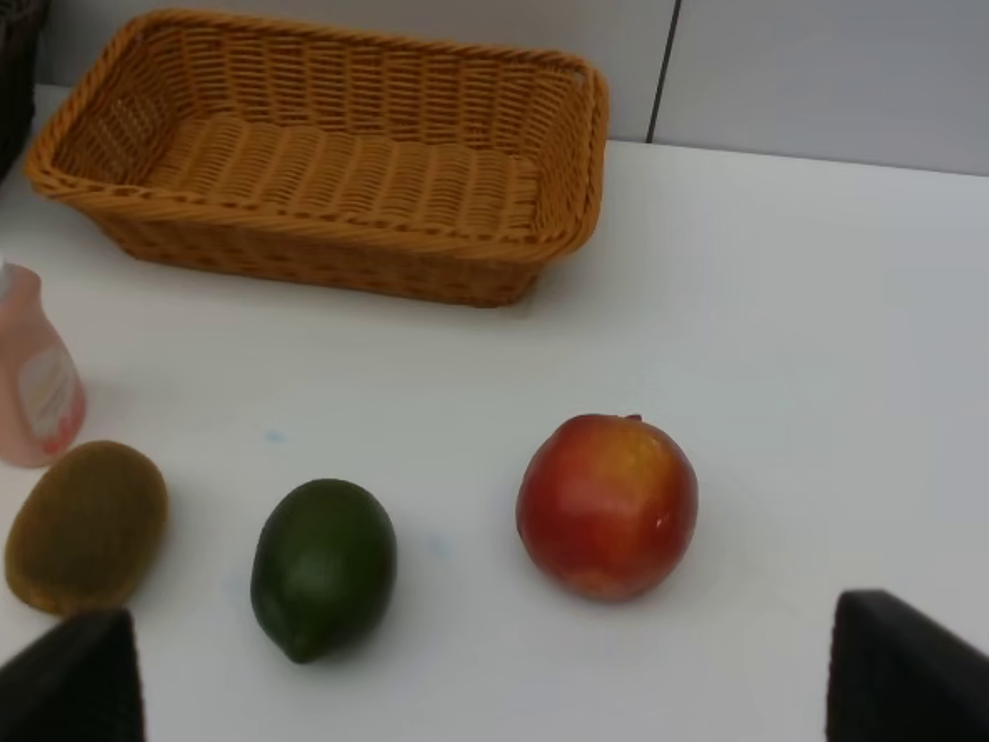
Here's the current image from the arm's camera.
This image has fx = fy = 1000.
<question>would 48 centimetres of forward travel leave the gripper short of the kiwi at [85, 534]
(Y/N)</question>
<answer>N</answer>
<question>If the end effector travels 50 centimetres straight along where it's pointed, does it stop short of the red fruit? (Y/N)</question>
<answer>N</answer>
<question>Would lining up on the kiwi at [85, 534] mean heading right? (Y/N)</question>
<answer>N</answer>
